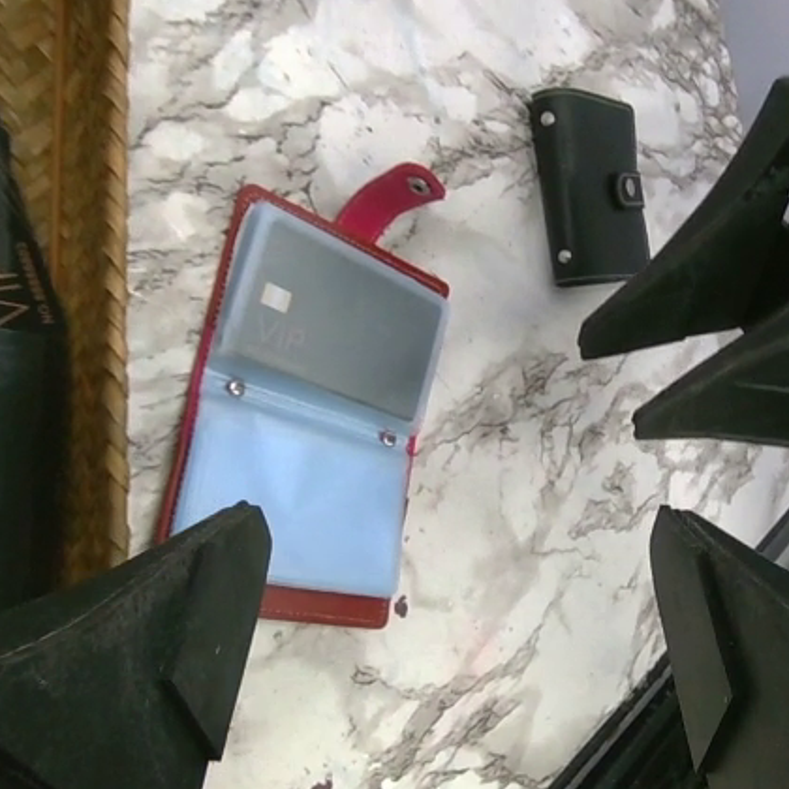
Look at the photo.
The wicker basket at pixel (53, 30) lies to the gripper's left.
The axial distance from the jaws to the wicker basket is 17 cm.
